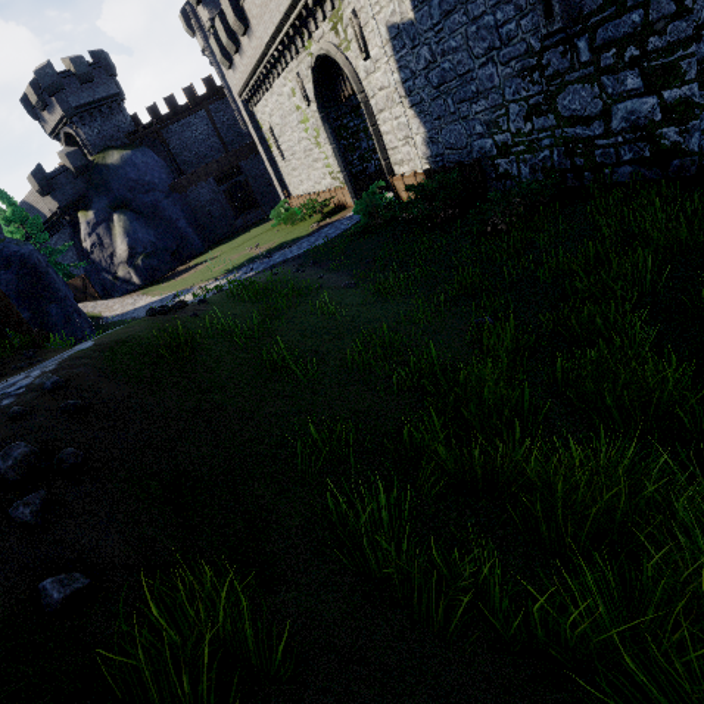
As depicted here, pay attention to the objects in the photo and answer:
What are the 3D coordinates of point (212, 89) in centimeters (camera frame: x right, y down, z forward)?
(-1366, -2511, 4708)

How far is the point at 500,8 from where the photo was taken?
12291 millimetres

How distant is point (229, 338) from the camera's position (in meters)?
7.27

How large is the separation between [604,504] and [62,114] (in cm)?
4869

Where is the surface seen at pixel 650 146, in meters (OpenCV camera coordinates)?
(5.98, -4.10, 10.69)

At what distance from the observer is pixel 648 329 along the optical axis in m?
5.74

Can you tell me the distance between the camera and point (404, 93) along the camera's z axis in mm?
17317

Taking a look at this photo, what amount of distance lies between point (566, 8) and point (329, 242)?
34.1 ft

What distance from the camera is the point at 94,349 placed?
5.46 m

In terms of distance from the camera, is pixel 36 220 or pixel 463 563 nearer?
pixel 463 563

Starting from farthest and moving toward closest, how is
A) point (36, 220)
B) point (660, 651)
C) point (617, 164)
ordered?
point (36, 220) > point (617, 164) > point (660, 651)

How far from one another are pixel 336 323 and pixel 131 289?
34.9 m

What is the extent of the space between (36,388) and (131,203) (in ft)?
131

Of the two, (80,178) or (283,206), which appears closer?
(283,206)

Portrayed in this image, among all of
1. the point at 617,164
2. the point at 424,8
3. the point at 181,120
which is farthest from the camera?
the point at 181,120

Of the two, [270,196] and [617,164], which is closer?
[617,164]

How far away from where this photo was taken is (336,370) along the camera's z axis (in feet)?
20.5

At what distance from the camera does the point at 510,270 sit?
385 inches

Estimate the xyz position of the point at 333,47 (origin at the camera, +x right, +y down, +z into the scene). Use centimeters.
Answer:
(-85, -1176, 1970)

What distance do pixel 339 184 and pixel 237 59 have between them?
432 inches

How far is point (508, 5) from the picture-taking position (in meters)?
12.0

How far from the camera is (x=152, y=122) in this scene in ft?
139

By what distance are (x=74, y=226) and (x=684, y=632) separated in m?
48.2
